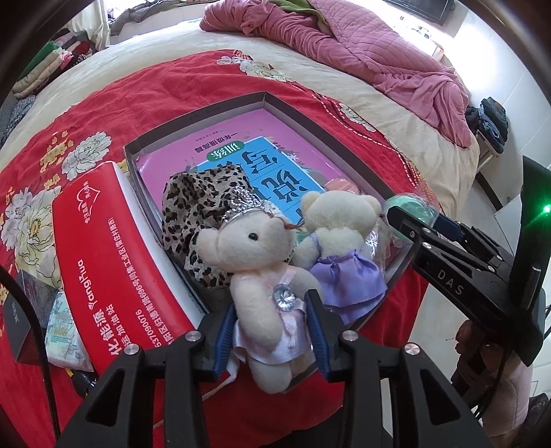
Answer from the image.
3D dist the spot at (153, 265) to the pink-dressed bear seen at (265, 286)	6 centimeters
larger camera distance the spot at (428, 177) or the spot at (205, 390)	the spot at (428, 177)
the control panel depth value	no control panel in this image
